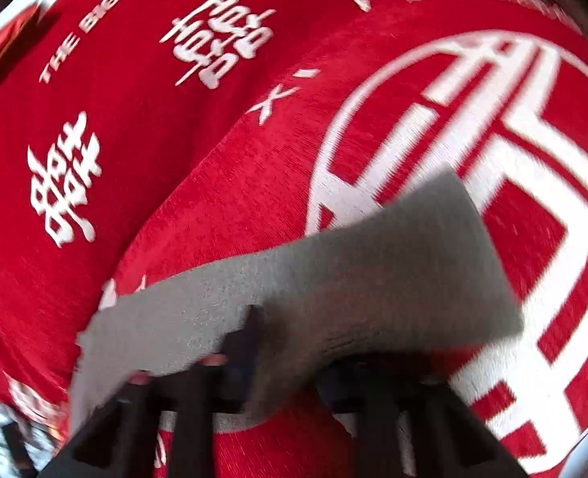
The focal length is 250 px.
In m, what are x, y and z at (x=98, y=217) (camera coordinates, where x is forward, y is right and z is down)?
(0.287, -0.292, -0.037)

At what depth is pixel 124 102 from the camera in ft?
0.79

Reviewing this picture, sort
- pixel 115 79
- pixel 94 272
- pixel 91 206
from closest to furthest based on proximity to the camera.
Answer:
pixel 115 79 → pixel 91 206 → pixel 94 272

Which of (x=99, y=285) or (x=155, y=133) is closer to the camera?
(x=155, y=133)

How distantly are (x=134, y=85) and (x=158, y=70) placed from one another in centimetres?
3.8

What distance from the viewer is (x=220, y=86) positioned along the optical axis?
29.1 centimetres

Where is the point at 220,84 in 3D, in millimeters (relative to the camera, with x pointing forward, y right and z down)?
(289, -100, -219)

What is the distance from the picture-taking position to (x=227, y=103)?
0.31m

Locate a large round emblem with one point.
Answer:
(470, 145)

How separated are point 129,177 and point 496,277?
397 mm

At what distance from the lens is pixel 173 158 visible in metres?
0.31

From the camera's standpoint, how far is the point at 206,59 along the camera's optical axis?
26.2 cm

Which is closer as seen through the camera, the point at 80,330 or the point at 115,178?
the point at 115,178

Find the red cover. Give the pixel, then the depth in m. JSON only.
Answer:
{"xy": [176, 108], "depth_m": 0.281}

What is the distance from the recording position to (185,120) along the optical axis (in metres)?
0.29

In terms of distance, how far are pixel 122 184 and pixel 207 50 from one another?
0.23m

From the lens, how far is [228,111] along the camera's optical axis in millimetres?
313

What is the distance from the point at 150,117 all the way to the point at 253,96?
150 mm

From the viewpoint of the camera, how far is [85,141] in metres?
0.23
